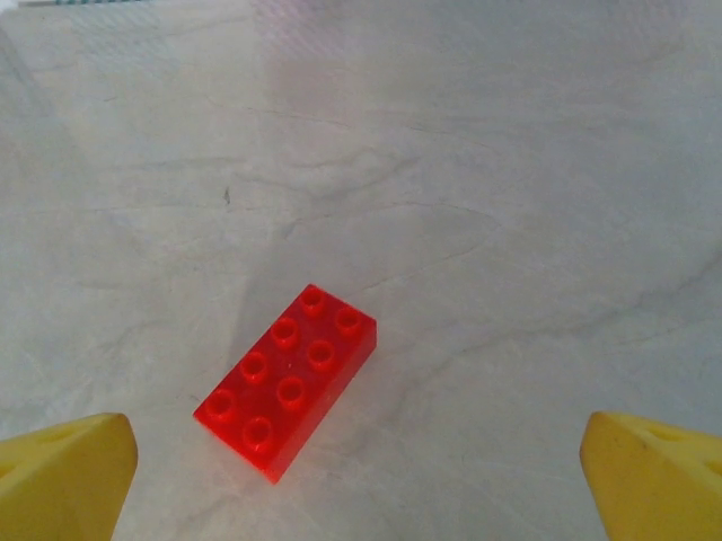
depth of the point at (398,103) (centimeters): 27.9
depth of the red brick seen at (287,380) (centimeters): 14.6
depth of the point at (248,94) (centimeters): 29.1
